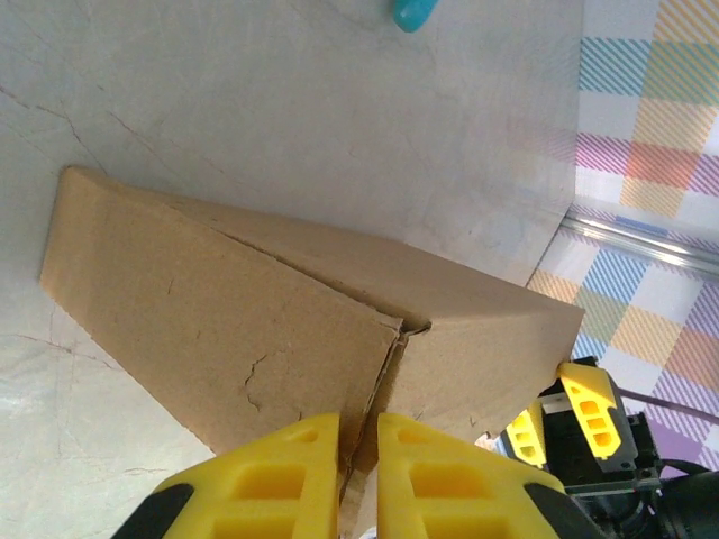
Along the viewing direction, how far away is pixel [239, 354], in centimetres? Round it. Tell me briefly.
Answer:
It's roughly 11 cm from the lens.
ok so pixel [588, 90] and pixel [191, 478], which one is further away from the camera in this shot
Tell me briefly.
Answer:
Probably pixel [588, 90].
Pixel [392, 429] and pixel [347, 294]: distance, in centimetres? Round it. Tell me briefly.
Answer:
3 cm
